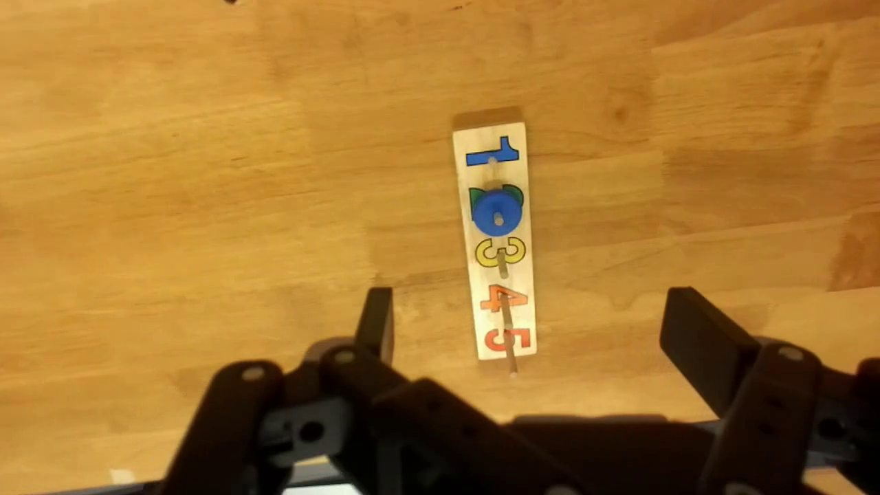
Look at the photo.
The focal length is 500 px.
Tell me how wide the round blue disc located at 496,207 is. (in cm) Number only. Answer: 3.8
